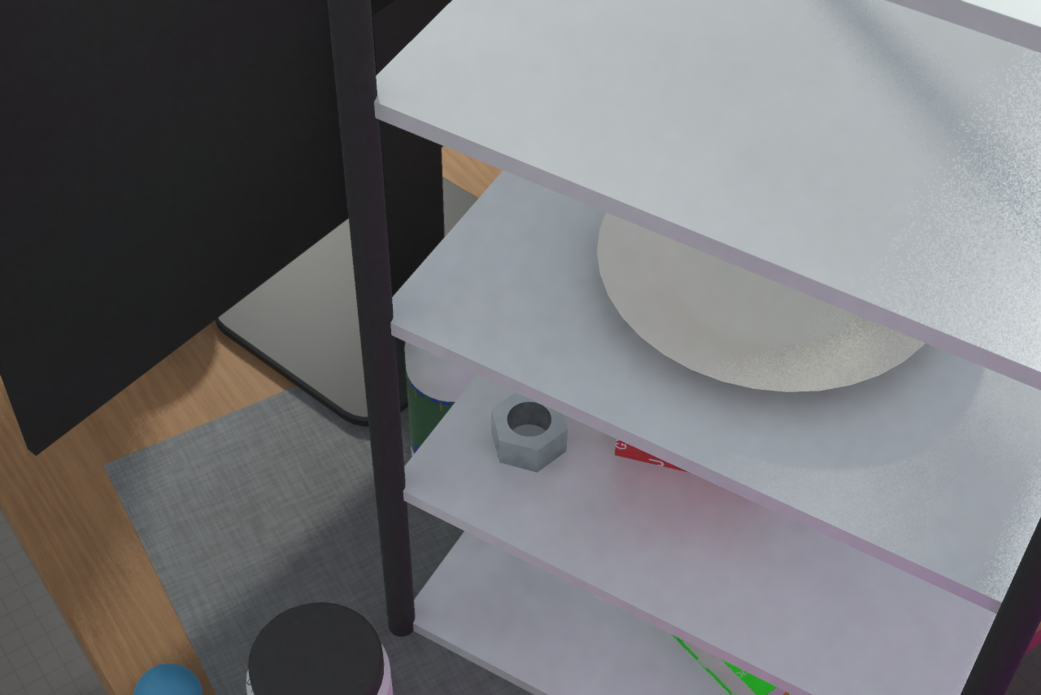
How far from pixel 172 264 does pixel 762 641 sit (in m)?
0.409

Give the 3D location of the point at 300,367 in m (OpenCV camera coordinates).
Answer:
(-0.153, 0.014, 1.105)

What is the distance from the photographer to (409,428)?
1084mm

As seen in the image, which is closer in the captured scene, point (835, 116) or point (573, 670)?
point (835, 116)

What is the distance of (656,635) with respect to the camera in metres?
0.970

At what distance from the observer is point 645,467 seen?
2.893 feet

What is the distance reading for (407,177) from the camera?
1.049 metres

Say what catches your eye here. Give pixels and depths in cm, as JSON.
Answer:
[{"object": "monitor", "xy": [190, 196], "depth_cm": 92.5}]

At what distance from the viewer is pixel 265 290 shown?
1.153 meters

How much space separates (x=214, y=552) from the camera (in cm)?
101.6

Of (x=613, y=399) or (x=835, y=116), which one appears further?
(x=613, y=399)

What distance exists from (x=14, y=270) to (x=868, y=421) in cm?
44.9

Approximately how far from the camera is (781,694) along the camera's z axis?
941mm

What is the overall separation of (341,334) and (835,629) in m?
0.451

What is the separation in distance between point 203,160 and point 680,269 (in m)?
0.302

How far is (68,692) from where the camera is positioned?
1.692 m

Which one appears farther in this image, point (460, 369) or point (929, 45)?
point (460, 369)

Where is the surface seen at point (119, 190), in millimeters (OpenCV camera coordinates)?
(-221, -87, 874)
